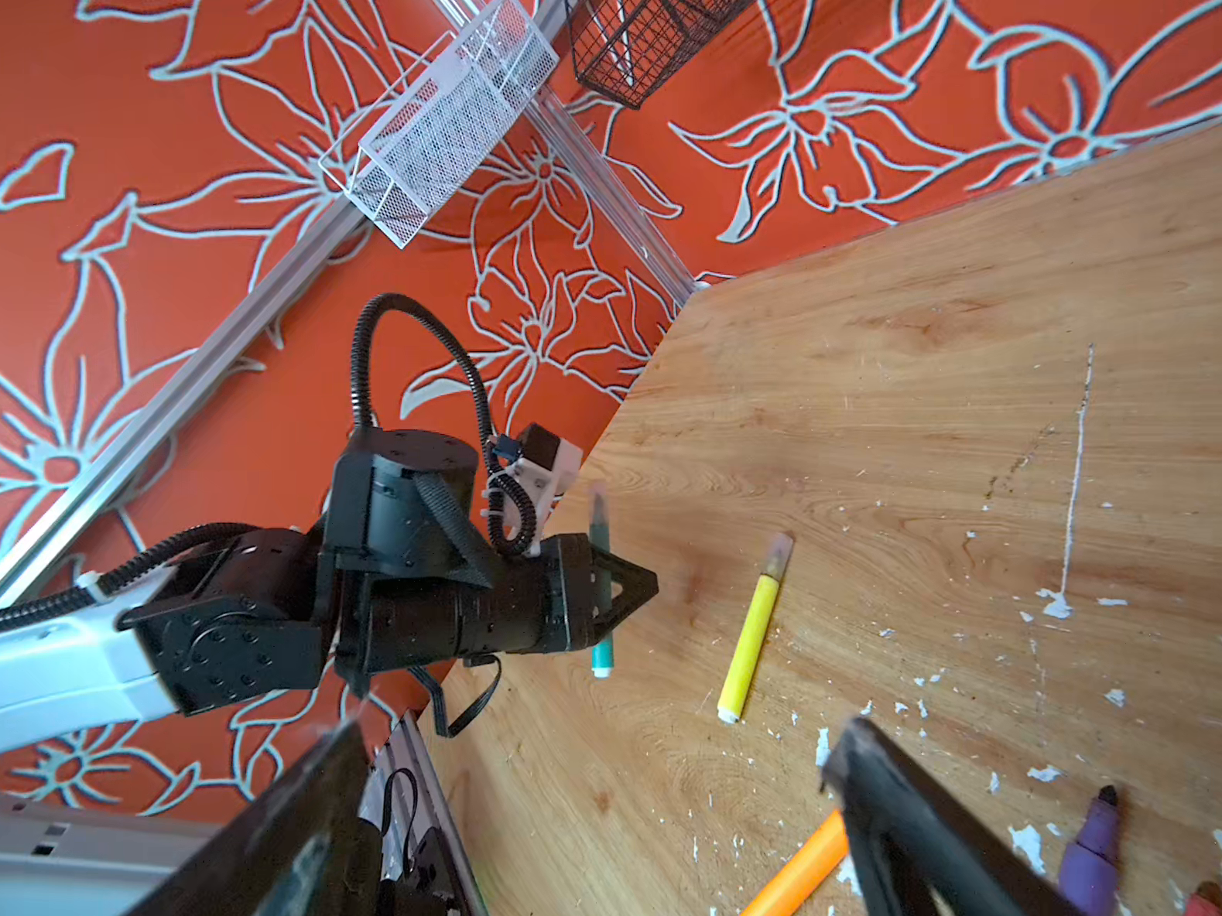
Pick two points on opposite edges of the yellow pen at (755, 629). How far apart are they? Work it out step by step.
Real span ≈ 13.7 cm
Endpoints: (725, 722), (786, 534)
Apparent span = √((786 − 725)² + (722 − 534)²) = 198 px
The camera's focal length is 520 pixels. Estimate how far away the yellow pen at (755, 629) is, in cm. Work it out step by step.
Depth = focal length × real span ÷ apparent span = 520 × 13.7 ÷ 198 = 36.0 cm
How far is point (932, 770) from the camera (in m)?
0.259
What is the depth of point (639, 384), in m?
0.785
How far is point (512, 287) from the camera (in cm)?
74.9
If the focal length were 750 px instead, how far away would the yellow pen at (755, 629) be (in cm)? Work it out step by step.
Depth = focal length × real span ÷ apparent span = 750 × 13.7 ÷ 198 = 51.9 cm
